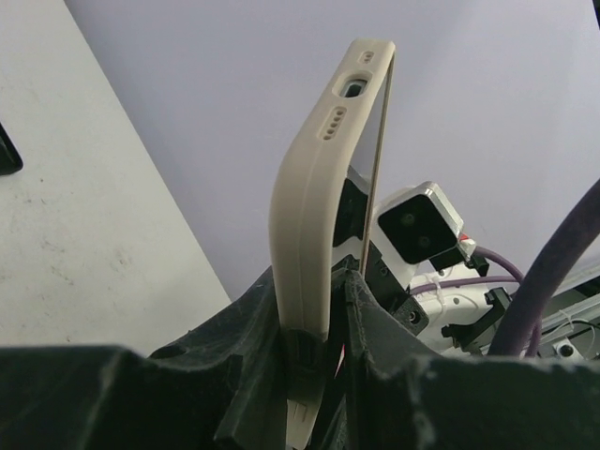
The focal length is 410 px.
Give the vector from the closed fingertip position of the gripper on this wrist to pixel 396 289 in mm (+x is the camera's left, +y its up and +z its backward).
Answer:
(-53, -21, -96)

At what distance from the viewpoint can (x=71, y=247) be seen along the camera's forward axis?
46.2cm

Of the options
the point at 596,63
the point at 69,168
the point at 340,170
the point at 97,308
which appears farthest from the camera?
the point at 596,63

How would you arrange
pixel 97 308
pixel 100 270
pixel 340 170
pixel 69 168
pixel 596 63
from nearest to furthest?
1. pixel 340 170
2. pixel 97 308
3. pixel 100 270
4. pixel 69 168
5. pixel 596 63

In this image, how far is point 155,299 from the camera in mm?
567

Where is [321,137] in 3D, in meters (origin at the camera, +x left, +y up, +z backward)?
(-0.004, 0.018, -0.084)

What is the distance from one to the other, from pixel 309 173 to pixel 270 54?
0.781 metres

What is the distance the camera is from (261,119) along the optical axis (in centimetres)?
80.7

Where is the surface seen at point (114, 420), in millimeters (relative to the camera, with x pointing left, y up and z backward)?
(14, -15, -32)

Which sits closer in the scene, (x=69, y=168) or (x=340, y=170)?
(x=340, y=170)

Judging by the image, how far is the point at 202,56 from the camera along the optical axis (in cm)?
79.4

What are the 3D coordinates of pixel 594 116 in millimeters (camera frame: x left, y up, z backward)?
(-617, 227, -801)

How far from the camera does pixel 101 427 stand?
0.031 m

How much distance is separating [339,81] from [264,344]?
63 millimetres

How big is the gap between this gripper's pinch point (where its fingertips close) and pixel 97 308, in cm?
38.7

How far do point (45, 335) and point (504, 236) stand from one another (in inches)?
32.14

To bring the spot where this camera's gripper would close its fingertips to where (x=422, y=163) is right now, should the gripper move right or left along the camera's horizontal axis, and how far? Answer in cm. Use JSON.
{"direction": "right", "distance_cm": 24.8}

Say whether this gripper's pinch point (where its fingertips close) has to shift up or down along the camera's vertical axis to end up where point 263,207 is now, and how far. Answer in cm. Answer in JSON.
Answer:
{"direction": "up", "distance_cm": 5.4}

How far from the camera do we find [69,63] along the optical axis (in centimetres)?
64.9

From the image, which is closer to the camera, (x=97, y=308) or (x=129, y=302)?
(x=97, y=308)

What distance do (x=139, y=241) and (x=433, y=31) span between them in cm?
66.0

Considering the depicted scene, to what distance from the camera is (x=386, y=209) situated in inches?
10.36

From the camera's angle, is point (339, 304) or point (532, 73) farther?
point (532, 73)

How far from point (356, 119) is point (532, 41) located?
2.944ft

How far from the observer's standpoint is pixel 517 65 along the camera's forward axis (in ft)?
2.580

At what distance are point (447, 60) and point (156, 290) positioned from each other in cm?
67.9

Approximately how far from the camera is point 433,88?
0.797m
